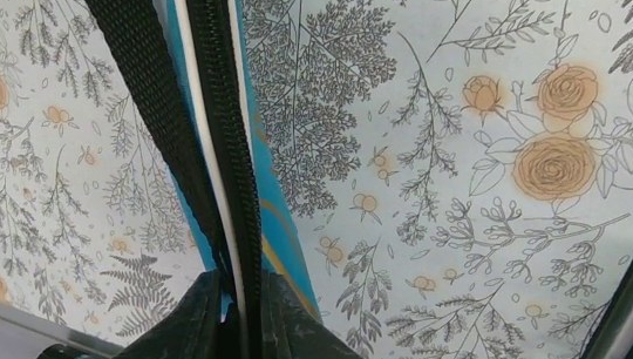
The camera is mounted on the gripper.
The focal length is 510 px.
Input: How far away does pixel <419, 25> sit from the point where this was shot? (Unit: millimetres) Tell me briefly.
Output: Close to 280 mm.
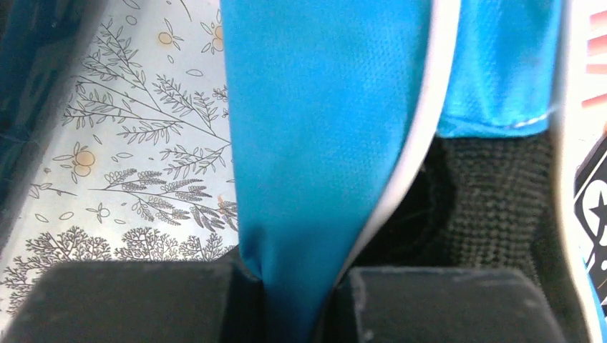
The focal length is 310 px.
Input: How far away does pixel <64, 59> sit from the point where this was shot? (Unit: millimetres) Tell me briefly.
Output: Close to 185 mm.
